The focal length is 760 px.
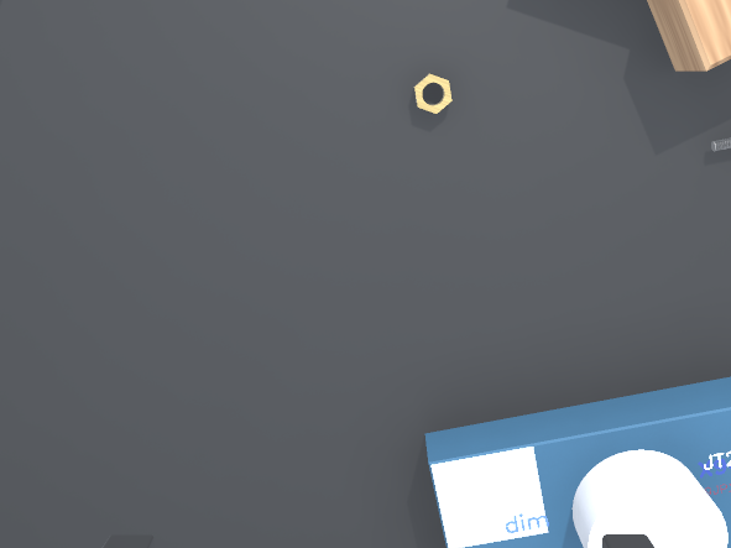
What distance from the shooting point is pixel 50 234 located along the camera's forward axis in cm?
30.5

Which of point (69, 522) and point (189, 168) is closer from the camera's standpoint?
point (189, 168)

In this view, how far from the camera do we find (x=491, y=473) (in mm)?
299

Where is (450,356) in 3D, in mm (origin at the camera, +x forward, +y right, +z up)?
(314, 35, -34)

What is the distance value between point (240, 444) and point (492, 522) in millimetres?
110

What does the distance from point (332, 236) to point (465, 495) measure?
0.378ft

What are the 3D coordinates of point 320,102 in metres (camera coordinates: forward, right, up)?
(0.289, -0.017, 0.065)

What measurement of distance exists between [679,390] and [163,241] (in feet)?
0.715

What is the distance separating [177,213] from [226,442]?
0.329ft

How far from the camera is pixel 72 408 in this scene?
0.324m

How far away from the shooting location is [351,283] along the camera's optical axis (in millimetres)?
307

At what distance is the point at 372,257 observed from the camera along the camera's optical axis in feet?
0.998

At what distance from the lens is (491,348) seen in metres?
0.313

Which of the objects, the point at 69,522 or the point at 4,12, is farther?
the point at 69,522

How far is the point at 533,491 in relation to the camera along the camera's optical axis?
0.985 feet

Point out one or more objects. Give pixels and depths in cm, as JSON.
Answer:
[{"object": "box", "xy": [551, 453], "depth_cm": 29.6}, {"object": "nut", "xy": [442, 102], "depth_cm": 28.1}, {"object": "cap", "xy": [649, 507], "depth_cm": 27.4}, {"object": "block", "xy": [710, 15], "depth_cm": 24.9}]

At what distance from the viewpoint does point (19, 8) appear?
28.3 cm
